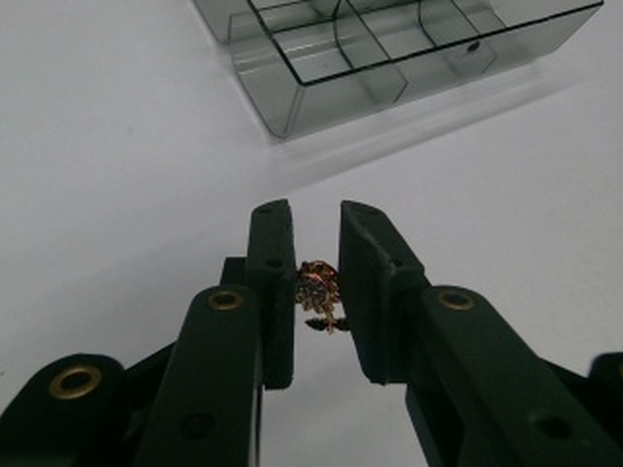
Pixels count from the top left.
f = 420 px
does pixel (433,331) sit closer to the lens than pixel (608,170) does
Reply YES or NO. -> YES
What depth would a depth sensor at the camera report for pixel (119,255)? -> 16.0 centimetres
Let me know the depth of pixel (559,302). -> 19.9 centimetres
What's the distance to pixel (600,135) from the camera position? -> 25.1 centimetres
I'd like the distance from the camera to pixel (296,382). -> 15.7 centimetres
